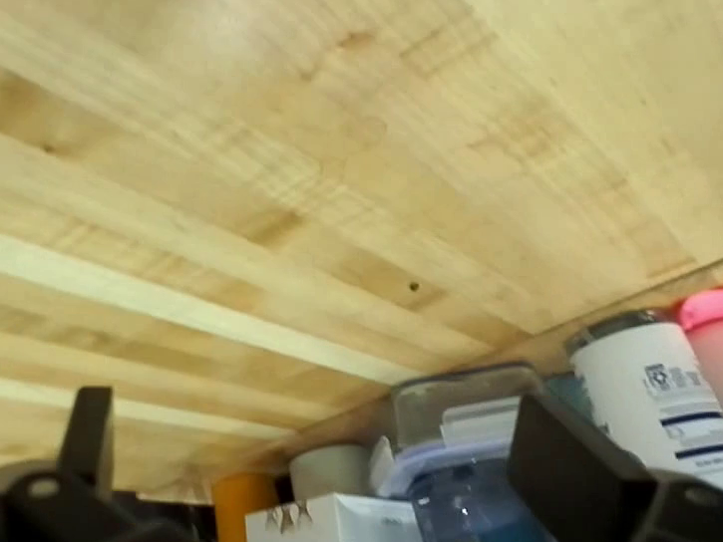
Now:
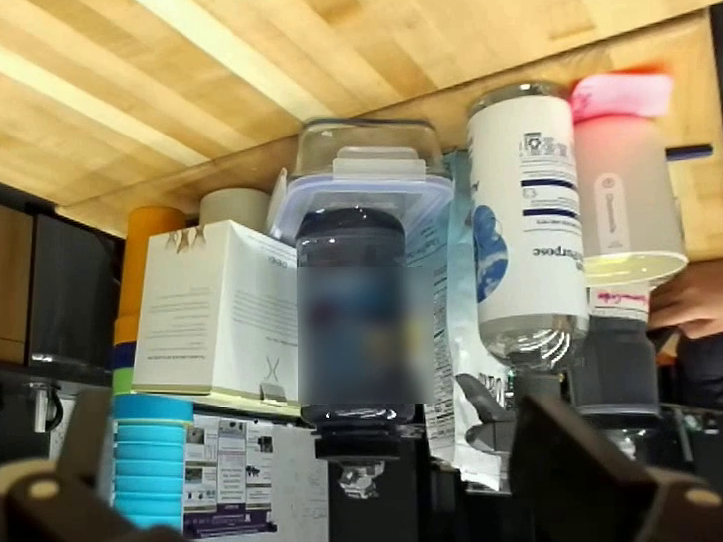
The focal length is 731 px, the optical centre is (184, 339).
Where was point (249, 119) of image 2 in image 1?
[336, 394]
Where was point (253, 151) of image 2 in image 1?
[341, 416]
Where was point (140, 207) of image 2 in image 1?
[224, 478]
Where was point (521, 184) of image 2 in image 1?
[661, 424]
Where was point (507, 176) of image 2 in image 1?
[641, 416]
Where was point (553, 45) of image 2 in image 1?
[652, 281]
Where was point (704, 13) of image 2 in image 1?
out of view
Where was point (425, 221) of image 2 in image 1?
hidden
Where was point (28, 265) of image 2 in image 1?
hidden
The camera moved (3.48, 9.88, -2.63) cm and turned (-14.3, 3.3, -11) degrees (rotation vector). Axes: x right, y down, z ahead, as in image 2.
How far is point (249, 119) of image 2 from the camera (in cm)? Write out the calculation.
In image 1: (336, 394)
Lens distortion: small
Without the rotation = (336, 394) rotated by (14.3, -3.3, 11) degrees = (298, 236)
Parallax in y = 236 - 119 = 117 px
Pixels from centre = 236 - 339 = -103 px
Depth = (focal length * move down - pixels from centre * move ahead) / parallax = (731 * 9.88 - (-103) * (-2.63)) / 117 = (7222.28 - 270.89) / 117 = 6951.39 / 117 = 59.4 cm
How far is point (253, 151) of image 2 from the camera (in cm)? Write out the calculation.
In image 1: (341, 416)
Lens distortion: small
Without the rotation = (341, 416) rotated by (14.3, -3.3, 11) degrees = (298, 258)
Parallax in y = 258 - 151 = 107 px
Pixels from centre = 258 - 339 = -81 px
Depth = (focal length * move down - pixels from centre * move ahead) / parallax = (731 * 9.88 - (-81) * (-2.63)) / 107 = (7222.28 - 213.03) / 107 = 7009.25 / 107 = 65.5 cm
